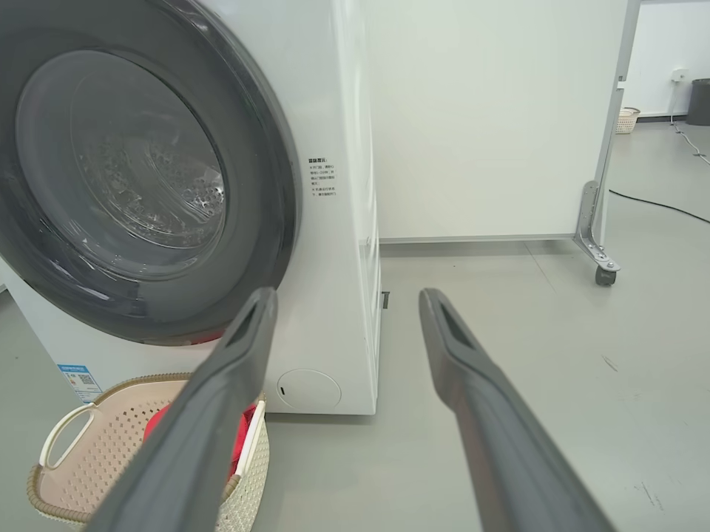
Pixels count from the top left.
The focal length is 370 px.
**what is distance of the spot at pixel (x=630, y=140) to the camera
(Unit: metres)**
2.182 metres

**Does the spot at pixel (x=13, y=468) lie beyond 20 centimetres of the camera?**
yes

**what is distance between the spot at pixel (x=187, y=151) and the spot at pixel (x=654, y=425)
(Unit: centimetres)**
80.1 centimetres

